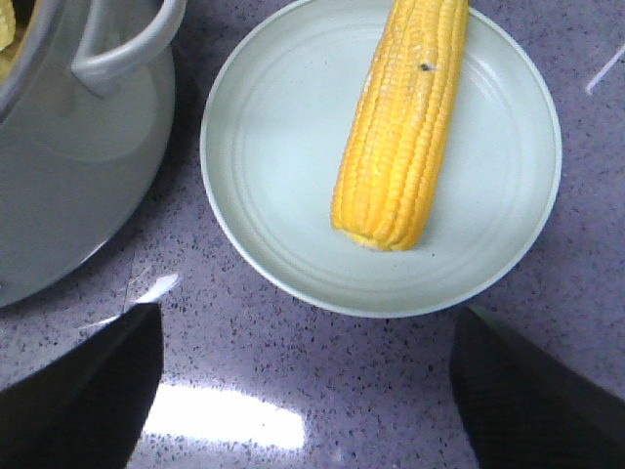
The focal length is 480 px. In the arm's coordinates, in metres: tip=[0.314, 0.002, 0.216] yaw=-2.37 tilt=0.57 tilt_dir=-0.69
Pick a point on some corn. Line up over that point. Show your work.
Corn: pixel (383, 199)
Going straight down, the gripper lands at: (324, 325)
Offset right in the image ~ 0.029 m
Offset up in the image ~ 0.063 m
Image right, in the arm's axes = (cos(yaw), sin(yaw)) = (cos(-2.37), sin(-2.37)) = (-0.717, -0.697)
Image up, in the arm's axes = (-sin(yaw), cos(yaw)) = (0.697, -0.717)
Move = offset right * image right + offset up * image up = 0.029 * (-0.717, -0.697) + 0.063 * (0.697, -0.717) = (0.023, -0.065) m
Goal = tip + move = (0.314, 0.002) + (0.023, -0.065) = (0.337, -0.063) m
Distance to move = sqrt(0.023**2 + (-0.065)**2) = 0.069 m
Lined up already (within 0.02 m)? 0.069 >= 0.02, so no
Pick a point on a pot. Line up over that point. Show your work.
Pot: pixel (88, 88)
Going straight down, the gripper lands at: (324, 325)
Offset right in the image ~ -0.090 m
Offset up in the image ~ 0.090 m
Image right, in the arm's axes = (cos(yaw), sin(yaw)) = (cos(-2.37), sin(-2.37)) = (-0.717, -0.697)
Image up, in the arm's axes = (-sin(yaw), cos(yaw)) = (0.697, -0.717)
Move = offset right * image right + offset up * image up = -0.090 * (-0.717, -0.697) + 0.090 * (0.697, -0.717) = (0.127, -0.002) m
Goal = tip + move = (0.314, 0.002) + (0.127, -0.002) = (0.441, 0.000) m
Distance to move = sqrt(0.127**2 + (-0.002)**2) = 0.127 m
Lined up already (within 0.02 m)? 0.127 >= 0.02, so no
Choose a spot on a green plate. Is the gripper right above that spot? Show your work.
Green plate: pixel (280, 105)
Going straight down, the gripper lands at: (324, 325)
Offset right in the image ~ -0.028 m
Offset up in the image ~ 0.130 m
Image right, in the arm's axes = (cos(yaw), sin(yaw)) = (cos(-2.37), sin(-2.37)) = (-0.717, -0.697)
Image up, in the arm's axes = (-sin(yaw), cos(yaw)) = (0.697, -0.717)
Move = offset right * image right + offset up * image up = -0.028 * (-0.717, -0.697) + 0.130 * (0.697, -0.717) = (0.111, -0.074) m
Goal = tip + move = (0.314, 0.002) + (0.111, -0.074) = (0.425, -0.072) m
Distance to move = sqrt(0.111**2 + (-0.074)**2) = 0.133 m
Lined up (within 0.02 m)? 0.133 >= 0.02, so no
